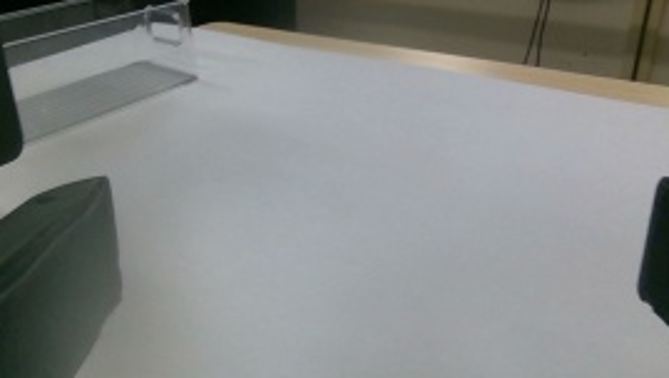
Query: Say whether pixel (125, 128) sits closer to the lens than pixel (570, 254) does.
A: No
B: Yes
Result: A
Query: Say whether pixel (235, 324) sits closer to the lens than pixel (232, 11) does.
A: Yes
B: No
Result: A
Query: Say whether pixel (622, 279) sits closer to the lens than pixel (647, 108) does.
A: No
B: Yes
Result: B
Query: What depth does the camera see pixel (145, 58) at?
A: 939 mm
B: 2015 mm
C: 438 mm
Result: C
Query: In three-dimensional space, how far apart are pixel (125, 128) and pixel (232, 11)?
A: 1062 mm
B: 561 mm
C: 3795 mm
D: 2007 mm
Result: A
